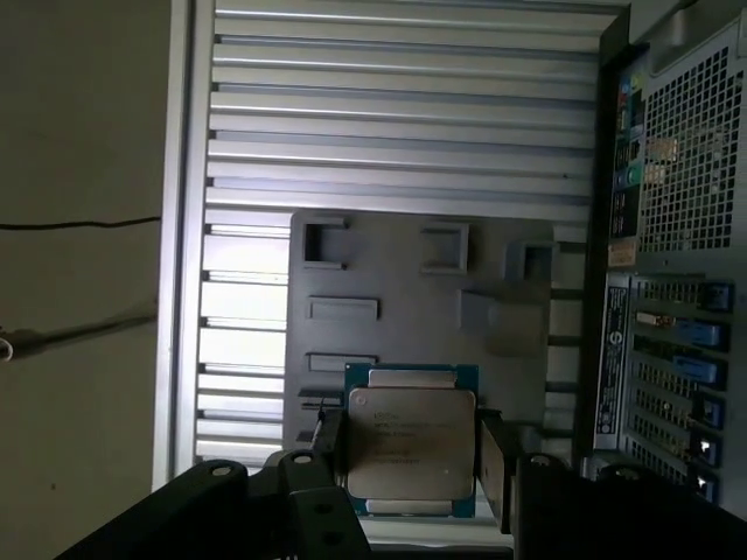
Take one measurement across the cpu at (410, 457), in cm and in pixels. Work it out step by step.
True size: about 5.0 cm
Edge pixels: (410, 515), (412, 366)
Apparent size = sqrt((412 - 410)^2 + (515 - 366)^2) = 149 px
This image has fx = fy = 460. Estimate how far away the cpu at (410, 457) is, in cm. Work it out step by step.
Depth = focal length * true size / apparent size = 460 * 5.0 / 149 = 15.4 cm
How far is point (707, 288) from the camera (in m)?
0.250
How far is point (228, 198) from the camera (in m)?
0.388
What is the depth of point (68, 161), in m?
1.216
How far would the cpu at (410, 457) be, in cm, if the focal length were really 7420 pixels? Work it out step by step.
Depth = focal length * true size / apparent size = 7420 * 5.0 / 149 = 249.0 cm
